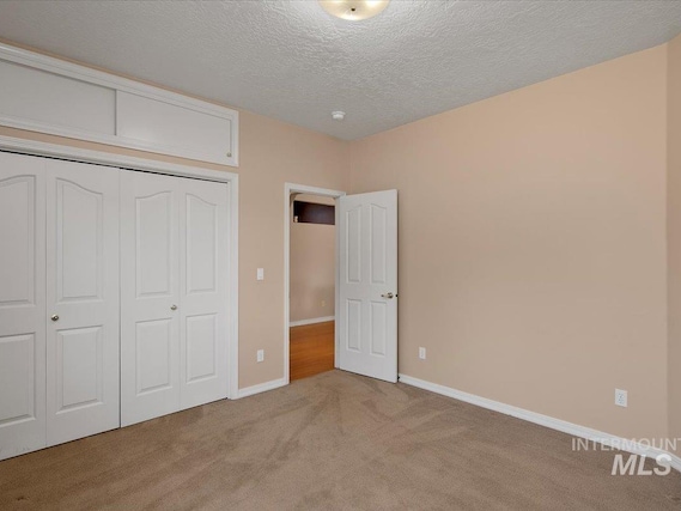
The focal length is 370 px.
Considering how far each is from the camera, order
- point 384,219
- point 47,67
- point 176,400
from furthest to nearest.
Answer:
point 384,219, point 176,400, point 47,67

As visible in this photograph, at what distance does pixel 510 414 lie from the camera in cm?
310

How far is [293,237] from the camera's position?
685cm

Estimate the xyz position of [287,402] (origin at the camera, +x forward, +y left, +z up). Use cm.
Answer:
(334, 48, -135)

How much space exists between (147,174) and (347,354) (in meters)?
2.79

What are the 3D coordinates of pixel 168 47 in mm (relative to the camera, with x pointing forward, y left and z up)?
(2422, 1149, 1386)

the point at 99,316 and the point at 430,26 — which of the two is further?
the point at 99,316

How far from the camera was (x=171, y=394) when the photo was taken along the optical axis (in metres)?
3.10

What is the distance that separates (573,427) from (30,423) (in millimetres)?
3865

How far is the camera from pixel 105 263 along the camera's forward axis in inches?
108

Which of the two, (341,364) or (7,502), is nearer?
(7,502)

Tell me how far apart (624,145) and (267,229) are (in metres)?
2.98

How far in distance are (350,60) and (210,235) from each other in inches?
74.2

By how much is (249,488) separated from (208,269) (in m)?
1.85

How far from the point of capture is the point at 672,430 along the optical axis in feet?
7.76

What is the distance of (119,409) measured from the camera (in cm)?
282

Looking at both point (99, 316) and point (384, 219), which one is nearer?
point (99, 316)

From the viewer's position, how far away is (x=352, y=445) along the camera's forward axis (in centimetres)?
258

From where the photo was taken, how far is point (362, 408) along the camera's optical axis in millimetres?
3209

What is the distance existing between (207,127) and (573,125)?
118 inches

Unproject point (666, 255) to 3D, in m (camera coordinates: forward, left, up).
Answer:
(2.41, -2.12, 0.00)

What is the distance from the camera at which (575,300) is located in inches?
110

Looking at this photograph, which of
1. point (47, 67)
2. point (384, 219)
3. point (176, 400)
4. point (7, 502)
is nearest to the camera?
point (7, 502)
